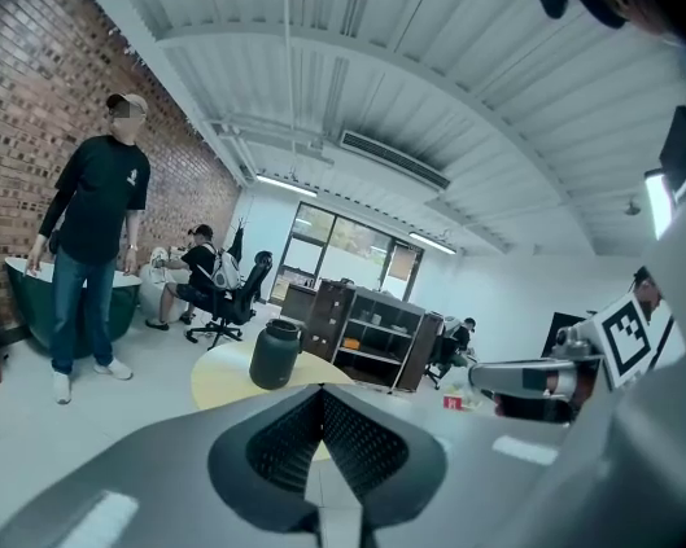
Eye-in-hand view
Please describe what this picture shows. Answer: The picture shows a wide-angle view of an indoor workspace in which a dark container stands on a round yellow table in front of a gripper, while a person in a cap stands to the left and other people are seated in the background.
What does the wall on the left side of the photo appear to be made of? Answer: The wall appears to be made of brick.
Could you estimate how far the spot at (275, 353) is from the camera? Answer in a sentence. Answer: The spot at (275, 353) sits 0.50 m from the camera.
